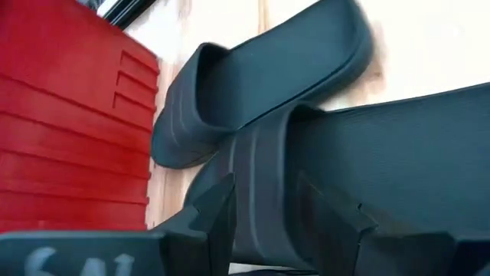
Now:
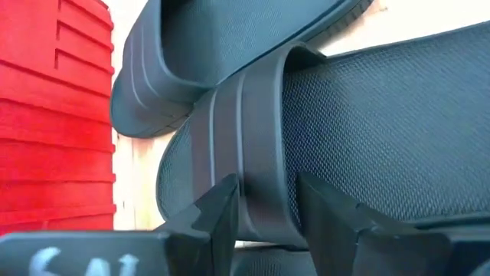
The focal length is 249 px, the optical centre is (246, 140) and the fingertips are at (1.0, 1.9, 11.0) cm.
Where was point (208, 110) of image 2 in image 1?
[229, 150]
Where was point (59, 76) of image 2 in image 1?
[115, 114]
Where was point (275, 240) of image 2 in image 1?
[278, 261]
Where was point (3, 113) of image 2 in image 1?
[65, 141]
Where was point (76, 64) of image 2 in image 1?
[128, 104]
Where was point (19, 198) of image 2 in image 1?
[64, 213]
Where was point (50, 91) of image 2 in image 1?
[107, 126]
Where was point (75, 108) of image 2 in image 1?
[123, 140]
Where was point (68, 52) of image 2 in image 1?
[123, 94]
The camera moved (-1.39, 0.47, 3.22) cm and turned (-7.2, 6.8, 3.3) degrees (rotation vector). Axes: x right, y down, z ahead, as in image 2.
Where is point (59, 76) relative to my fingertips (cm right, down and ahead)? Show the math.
Match in image 1: (115, 114)
Lens distortion: small
Without the rotation = (115, 114) rotated by (7.2, -6.8, -3.3) degrees = (69, 88)
Parallax in y = 88 - 76 = 12 px
Pixels from centre = 88 - 140 = -52 px
Depth = (focal length * move down - pixels from centre * move ahead) / parallax = (249 * 0.47 - (-52) * 3.22) / 12 = (117.03 - (-167.44)) / 12 = 284.47 / 12 = 23.7 cm
Right of the camera ≈ -18.1 cm
Down from the camera ≈ -6.2 cm
Offset = (right, down, depth) - fingertips = (-18.1, -6.2, 23.7) - (1.0, 1.9, 11.0) = (-19.1, -8.1, 12.7) cm
If I closed now, would that point be between the fingertips? no
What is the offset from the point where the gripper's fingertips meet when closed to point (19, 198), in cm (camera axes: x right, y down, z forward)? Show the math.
Match in image 1: (64, 213)
Lens distortion: small
Without the rotation = (64, 213) rotated by (7.2, -6.8, -3.3) degrees = (26, 197)
Parallax in x = 26 - 19 = 7 px, too small to triangulate
Depth by eye ≈ 18.4 cm
Right of the camera ≈ -17.1 cm
Down from the camera ≈ 4.3 cm
Offset = (right, down, depth) - fingertips = (-17.1, 4.3, 18.4) - (1.0, 1.9, 11.0) = (-18.1, 2.4, 7.4) cm
If I closed now, would that point be between the fingertips? no
